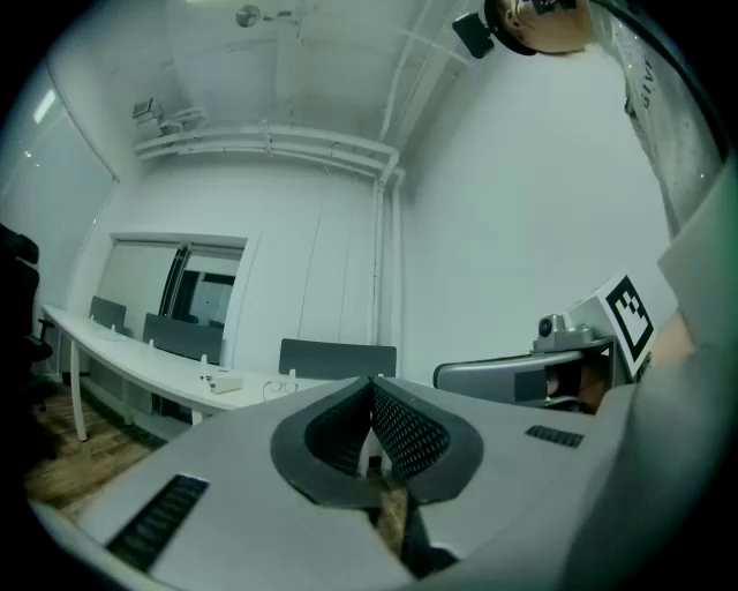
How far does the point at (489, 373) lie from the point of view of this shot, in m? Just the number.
0.10
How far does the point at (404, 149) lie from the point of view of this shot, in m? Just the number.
2.06
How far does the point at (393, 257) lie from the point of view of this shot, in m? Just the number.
1.60
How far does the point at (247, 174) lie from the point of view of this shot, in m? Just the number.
1.48
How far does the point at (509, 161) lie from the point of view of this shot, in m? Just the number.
0.72
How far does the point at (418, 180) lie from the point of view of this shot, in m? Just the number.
1.82
